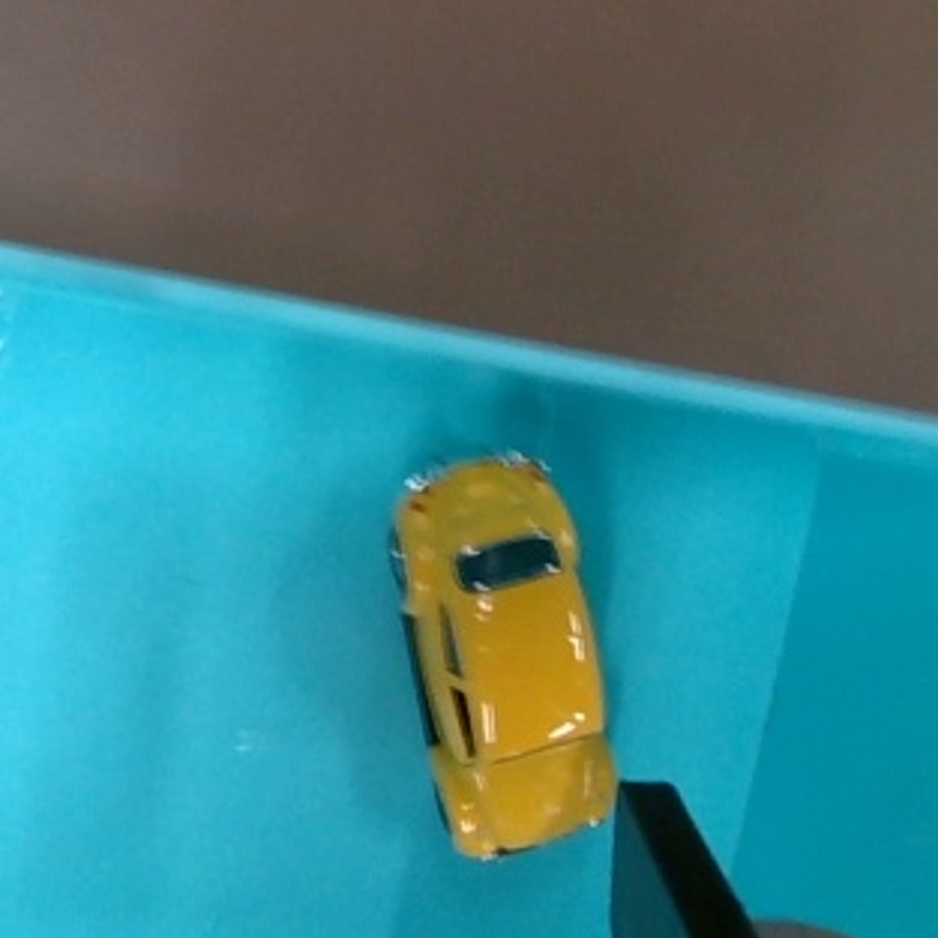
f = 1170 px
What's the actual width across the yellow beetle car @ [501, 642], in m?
0.044m
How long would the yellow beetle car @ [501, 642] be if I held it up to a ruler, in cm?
9.1cm
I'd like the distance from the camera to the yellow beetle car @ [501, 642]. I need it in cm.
26.5cm
